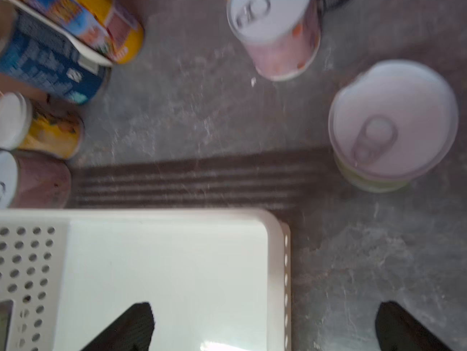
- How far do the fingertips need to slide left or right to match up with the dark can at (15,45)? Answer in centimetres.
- Left 26.6 cm
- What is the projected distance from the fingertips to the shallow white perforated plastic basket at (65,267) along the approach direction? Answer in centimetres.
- 17.6 cm
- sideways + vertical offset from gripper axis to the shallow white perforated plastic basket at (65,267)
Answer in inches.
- Left 10.3 in / down 6.1 in
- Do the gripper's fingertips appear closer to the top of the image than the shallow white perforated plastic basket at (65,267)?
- No
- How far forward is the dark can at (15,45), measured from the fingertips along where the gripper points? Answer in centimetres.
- 22.8 cm
